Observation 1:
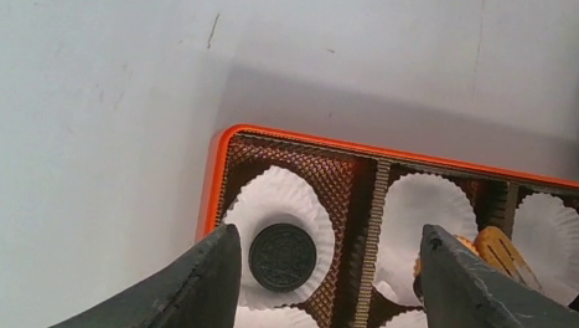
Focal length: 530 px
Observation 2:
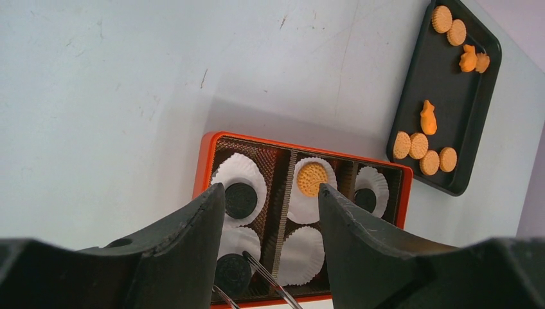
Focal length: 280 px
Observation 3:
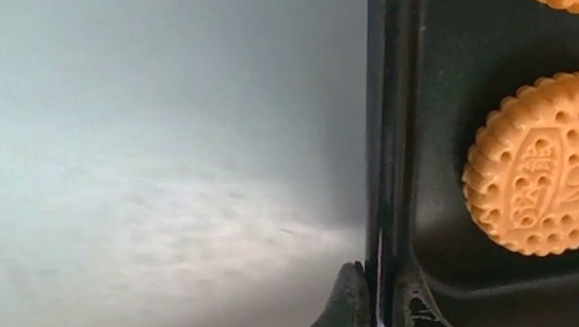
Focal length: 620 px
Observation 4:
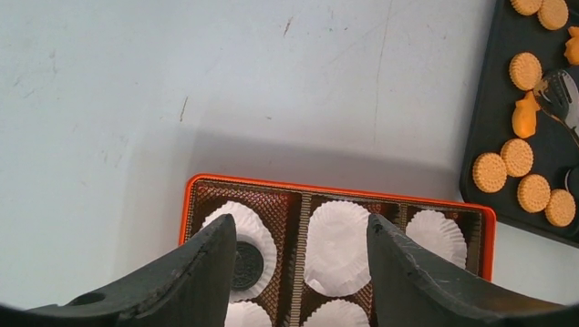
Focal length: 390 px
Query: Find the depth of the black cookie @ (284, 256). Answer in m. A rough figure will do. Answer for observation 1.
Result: 0.36 meters
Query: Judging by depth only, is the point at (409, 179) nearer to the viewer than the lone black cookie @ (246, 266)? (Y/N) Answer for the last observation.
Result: N
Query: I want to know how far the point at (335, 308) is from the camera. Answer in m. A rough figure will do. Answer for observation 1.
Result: 0.37 meters
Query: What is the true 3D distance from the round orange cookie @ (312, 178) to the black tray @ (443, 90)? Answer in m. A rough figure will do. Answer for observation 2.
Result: 0.35 meters
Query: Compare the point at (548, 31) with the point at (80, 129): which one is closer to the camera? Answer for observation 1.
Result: the point at (80, 129)
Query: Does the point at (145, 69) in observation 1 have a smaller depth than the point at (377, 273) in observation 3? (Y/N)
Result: N
